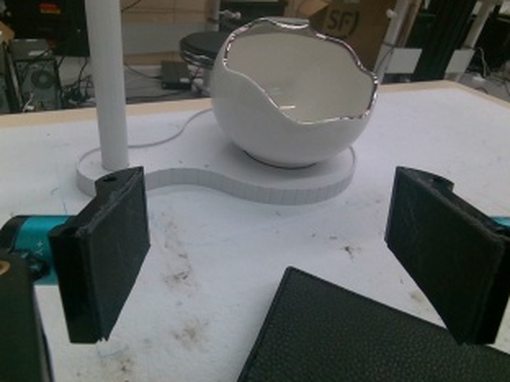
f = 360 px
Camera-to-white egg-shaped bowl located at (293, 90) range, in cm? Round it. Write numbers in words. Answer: thirty-five centimetres
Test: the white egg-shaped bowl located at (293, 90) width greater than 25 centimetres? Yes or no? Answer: no
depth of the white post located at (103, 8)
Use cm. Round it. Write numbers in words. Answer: twenty centimetres
